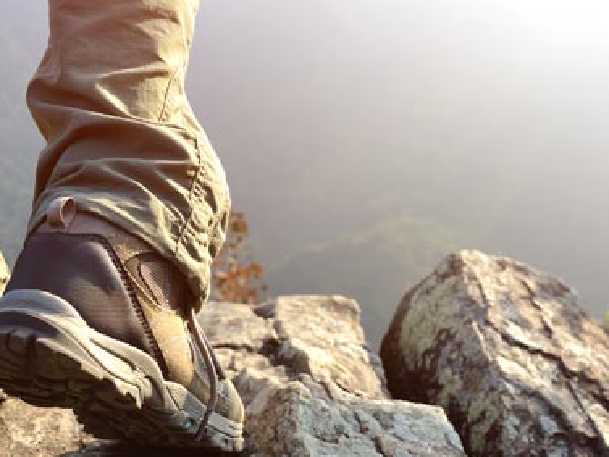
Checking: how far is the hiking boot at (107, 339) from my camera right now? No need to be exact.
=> approximately 649 mm
